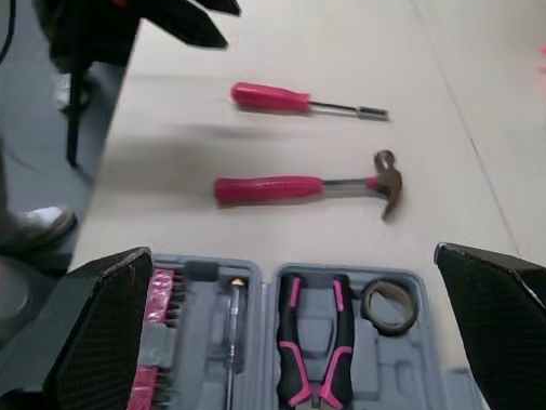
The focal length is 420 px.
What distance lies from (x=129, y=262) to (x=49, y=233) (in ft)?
4.017

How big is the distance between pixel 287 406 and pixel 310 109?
1.037ft

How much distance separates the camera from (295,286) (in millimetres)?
328

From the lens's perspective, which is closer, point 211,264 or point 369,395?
point 369,395

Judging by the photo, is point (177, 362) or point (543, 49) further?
point (543, 49)

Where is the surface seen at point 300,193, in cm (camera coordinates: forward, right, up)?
(39.7, 2.5, 1.1)

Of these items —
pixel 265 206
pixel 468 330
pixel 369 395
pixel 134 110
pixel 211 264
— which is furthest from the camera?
pixel 134 110

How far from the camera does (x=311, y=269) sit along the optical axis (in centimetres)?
33.8

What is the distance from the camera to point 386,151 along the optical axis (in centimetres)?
42.8

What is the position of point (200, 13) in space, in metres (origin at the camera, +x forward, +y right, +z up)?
(0.328, -0.056, 0.146)

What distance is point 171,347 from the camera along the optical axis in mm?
295

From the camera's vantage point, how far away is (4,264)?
40.8cm

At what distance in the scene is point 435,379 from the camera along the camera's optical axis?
288 millimetres

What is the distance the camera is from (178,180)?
0.411 meters

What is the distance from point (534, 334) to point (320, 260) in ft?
0.964

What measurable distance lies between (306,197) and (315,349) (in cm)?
15.0

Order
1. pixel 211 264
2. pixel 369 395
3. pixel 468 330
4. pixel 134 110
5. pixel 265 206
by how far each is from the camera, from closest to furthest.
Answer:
pixel 468 330, pixel 369 395, pixel 211 264, pixel 265 206, pixel 134 110

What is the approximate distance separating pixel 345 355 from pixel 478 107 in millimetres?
351

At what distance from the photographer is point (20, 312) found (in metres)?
0.401

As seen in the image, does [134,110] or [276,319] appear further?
[134,110]

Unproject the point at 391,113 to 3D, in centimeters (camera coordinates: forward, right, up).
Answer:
(48.2, 13.3, 10.2)

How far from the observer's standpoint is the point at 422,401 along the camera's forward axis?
0.930 feet

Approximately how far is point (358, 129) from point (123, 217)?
0.260 meters
